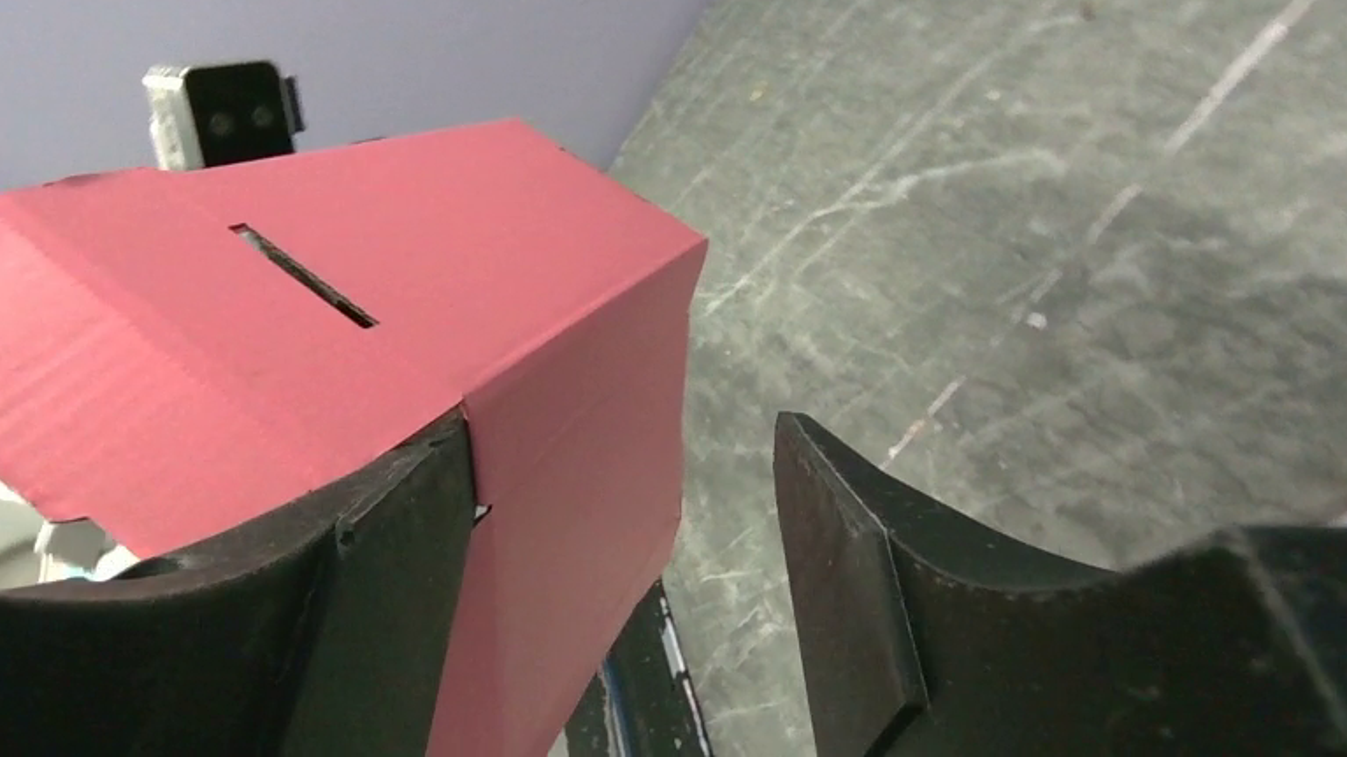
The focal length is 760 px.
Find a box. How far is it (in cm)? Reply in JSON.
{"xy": [341, 292], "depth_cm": 14.9}
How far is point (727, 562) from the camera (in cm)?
41.5
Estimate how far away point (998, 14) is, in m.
0.39
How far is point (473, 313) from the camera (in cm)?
15.9
